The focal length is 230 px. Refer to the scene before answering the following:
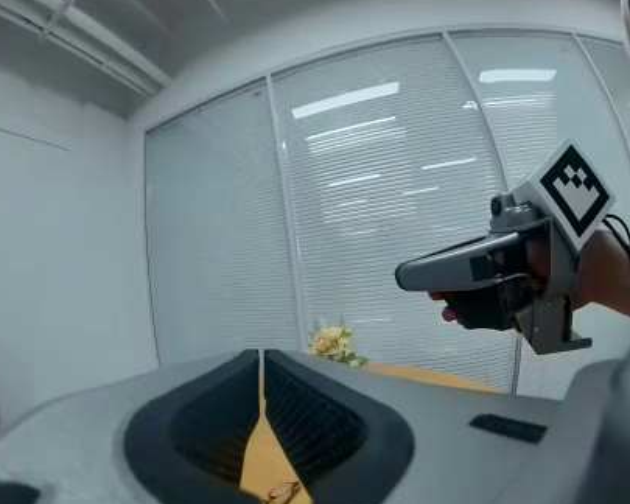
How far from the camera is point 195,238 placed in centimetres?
134.1

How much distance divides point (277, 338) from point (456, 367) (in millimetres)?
928

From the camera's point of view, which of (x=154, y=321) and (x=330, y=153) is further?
(x=154, y=321)

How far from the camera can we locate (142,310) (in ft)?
4.51

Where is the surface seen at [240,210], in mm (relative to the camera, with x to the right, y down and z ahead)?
(-425, -239, 1287)

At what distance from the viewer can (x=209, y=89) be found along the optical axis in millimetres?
1330

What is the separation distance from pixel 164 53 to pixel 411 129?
2.21m

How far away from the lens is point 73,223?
1.03 meters

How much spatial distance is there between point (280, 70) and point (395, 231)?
1.18 m

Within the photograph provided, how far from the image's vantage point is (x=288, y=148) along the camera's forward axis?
1239 mm

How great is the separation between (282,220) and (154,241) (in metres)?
0.97

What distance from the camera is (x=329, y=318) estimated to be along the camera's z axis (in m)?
1.20

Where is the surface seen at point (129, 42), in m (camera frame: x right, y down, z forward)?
(-1.635, -2.020, 1.273)

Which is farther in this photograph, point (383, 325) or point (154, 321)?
point (154, 321)

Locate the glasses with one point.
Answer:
(282, 500)

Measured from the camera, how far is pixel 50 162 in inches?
33.51

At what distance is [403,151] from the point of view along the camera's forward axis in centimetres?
113.9
